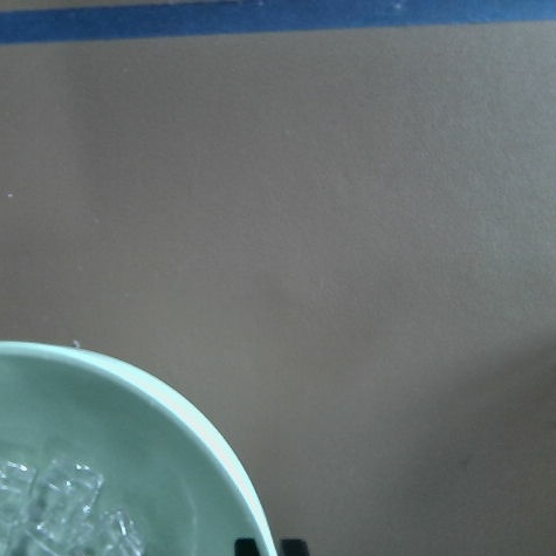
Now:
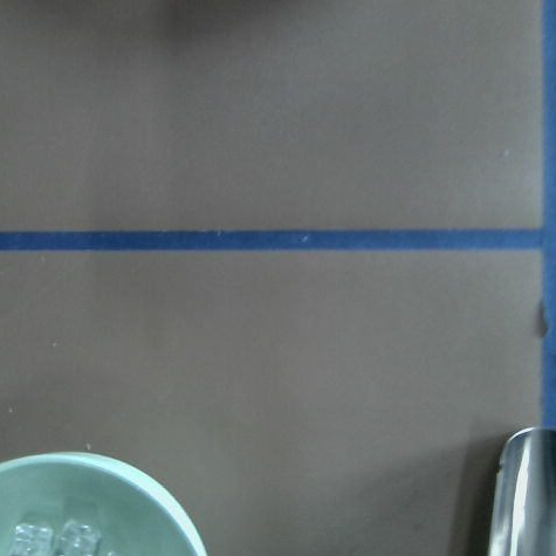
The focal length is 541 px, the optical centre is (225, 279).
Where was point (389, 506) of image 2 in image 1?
[517, 404]
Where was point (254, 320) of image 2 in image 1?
[319, 142]
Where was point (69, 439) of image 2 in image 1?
[46, 336]
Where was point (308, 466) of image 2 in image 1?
[401, 356]
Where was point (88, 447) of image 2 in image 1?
[76, 344]
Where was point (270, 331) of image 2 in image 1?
[345, 159]
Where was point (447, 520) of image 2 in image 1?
out of view
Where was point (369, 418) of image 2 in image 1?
[492, 282]
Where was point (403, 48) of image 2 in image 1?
out of view
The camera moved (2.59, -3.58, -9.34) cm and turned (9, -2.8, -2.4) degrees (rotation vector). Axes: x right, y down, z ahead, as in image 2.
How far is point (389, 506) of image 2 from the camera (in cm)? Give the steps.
In image 1: (517, 404)
Lens distortion: small
Without the rotation = (517, 404) rotated by (-9, 2.8, 2.4) degrees = (561, 517)
Disparity in x = 561 − 389 = 172 px
Pixels from centre = 561 − 225 = 336 px
Depth = (focal length × move right − pixels from centre × move ahead) ÷ disparity = (541 × 2.59 − 336 × (-9.34)) ÷ 172 = (1401.19 − (-3138.24)) ÷ 172 = 4539.43 ÷ 172 = 26.4 cm
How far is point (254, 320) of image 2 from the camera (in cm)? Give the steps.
In image 1: (319, 142)
Lens distortion: small
Without the rotation = (319, 142) rotated by (-9, 2.8, 2.4) degrees = (348, 233)
Disparity in x = 348 − 254 = 94 px
Pixels from centre = 348 − 225 = 123 px
Depth = (focal length × move right − pixels from centre × move ahead) ÷ disparity = (541 × 2.59 − 123 × (-9.34)) ÷ 94 = (1401.19 − (-1148.82)) ÷ 94 = 2550.01 ÷ 94 = 27.1 cm
